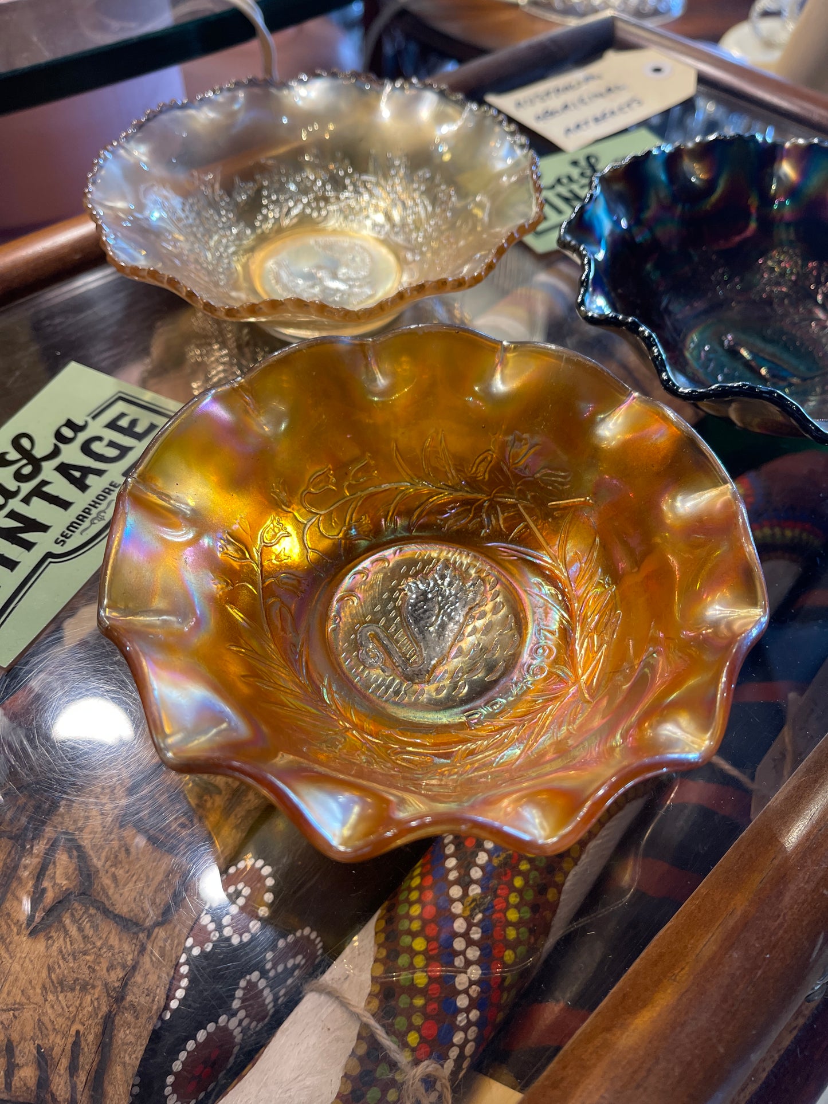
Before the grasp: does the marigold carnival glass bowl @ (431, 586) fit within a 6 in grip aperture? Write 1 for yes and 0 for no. 0
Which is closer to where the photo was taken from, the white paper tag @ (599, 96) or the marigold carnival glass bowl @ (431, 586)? The marigold carnival glass bowl.
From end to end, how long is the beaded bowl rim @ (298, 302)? About 5.8 in.
